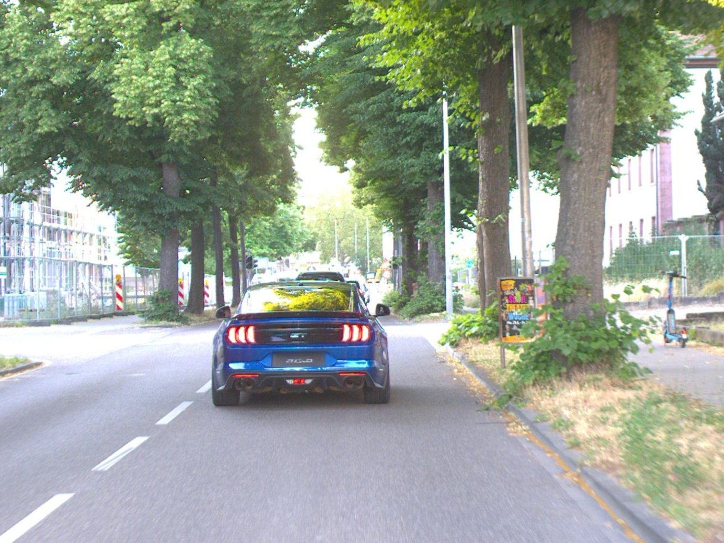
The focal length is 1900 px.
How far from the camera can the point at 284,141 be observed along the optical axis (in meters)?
75.8

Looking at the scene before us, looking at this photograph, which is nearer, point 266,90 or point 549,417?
point 549,417

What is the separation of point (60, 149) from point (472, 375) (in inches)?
1376

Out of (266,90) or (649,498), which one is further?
(266,90)

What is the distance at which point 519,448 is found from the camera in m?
16.2

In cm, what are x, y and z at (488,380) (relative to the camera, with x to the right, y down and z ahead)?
(171, 146, 2570)

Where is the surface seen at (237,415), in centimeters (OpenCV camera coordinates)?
(-132, 152, 2031)

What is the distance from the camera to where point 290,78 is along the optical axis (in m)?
65.4

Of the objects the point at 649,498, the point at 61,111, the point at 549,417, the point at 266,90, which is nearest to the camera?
the point at 649,498

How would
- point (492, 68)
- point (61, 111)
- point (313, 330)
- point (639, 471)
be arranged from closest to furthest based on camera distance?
point (639, 471), point (313, 330), point (492, 68), point (61, 111)

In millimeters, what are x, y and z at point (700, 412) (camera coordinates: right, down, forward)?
(3120, 1292, 17494)

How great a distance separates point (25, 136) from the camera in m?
59.9

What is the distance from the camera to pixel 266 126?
68.8 meters

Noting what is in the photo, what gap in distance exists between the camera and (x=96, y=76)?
57.9 metres

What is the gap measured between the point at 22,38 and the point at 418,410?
38520 mm

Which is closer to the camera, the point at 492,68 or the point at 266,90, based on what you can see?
the point at 492,68

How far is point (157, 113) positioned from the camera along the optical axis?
53.6 metres

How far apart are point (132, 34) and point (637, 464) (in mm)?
42527

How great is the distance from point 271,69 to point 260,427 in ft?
163

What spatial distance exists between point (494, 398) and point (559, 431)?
5327 millimetres

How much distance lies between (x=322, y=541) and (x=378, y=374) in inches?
336

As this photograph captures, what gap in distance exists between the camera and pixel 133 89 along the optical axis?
180ft

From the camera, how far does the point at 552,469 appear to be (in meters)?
14.6
